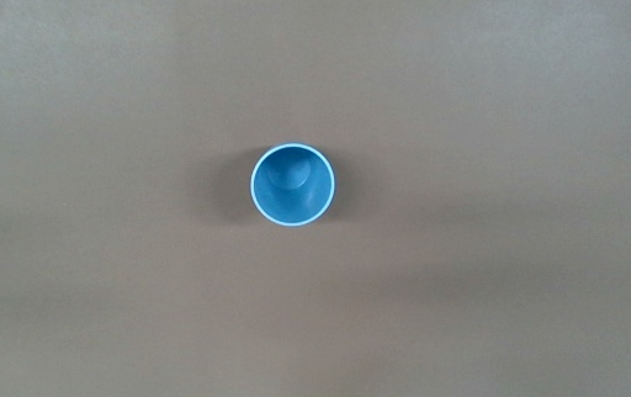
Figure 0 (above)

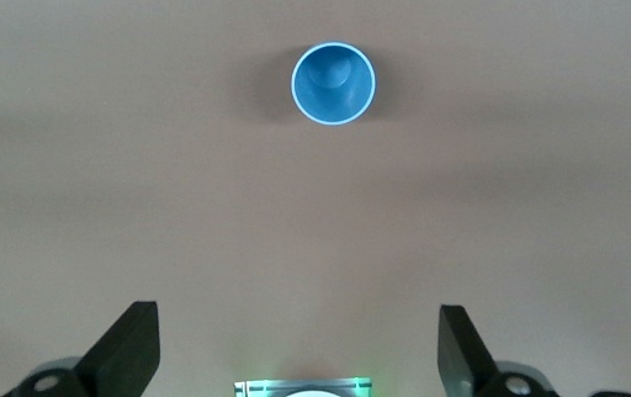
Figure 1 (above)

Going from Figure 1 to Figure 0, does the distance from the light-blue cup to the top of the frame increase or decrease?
Increase.
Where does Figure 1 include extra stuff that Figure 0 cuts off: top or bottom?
Bottom.
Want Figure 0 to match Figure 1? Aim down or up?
Down.
